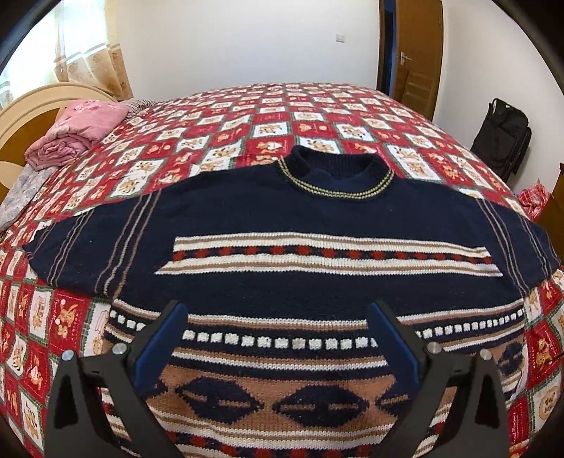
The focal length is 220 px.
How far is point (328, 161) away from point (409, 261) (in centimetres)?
18.0

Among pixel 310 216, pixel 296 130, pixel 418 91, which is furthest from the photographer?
pixel 418 91

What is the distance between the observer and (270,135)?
0.417m

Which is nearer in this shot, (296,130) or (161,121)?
(296,130)

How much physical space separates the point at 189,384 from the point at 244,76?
2.176 m

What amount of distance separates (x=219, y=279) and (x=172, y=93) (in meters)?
2.149

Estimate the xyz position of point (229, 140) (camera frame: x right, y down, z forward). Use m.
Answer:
(-0.102, -0.219, 0.430)

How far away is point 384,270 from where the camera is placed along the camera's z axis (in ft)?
0.613

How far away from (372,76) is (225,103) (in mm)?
1956

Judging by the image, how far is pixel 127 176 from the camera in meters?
0.369

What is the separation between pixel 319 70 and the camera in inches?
62.93

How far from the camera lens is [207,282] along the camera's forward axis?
18.6cm

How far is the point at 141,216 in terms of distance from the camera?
263 millimetres

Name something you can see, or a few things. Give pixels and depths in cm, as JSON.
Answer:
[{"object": "sweater", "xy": [317, 282], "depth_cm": 18.3}, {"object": "quilt", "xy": [226, 130], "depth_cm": 47.7}]

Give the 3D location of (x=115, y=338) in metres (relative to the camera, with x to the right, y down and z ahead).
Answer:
(-0.153, 0.093, 0.147)

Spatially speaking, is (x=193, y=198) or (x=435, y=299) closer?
(x=435, y=299)

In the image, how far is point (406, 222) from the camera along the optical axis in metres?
0.225

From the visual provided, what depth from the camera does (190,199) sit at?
26.6 cm
